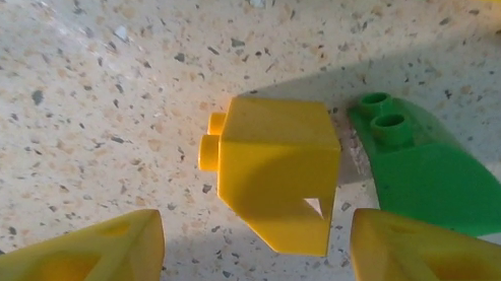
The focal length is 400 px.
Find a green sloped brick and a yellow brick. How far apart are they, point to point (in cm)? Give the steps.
Green sloped brick: pixel (427, 174), depth ~ 9.3 cm
Yellow brick: pixel (275, 174), depth ~ 9.5 cm
Offset across the image ~ 3.5 cm
Depth offset = 9.5 - 9.3 = 0.2 cm
Straight-line distance = sqrt(offset across the image**2 + depth offset**2) = sqrt(3.5**2 + 0.2**2) = 3.5 cm
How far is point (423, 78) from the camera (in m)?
0.119
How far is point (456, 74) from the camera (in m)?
0.118
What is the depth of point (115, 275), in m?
0.064
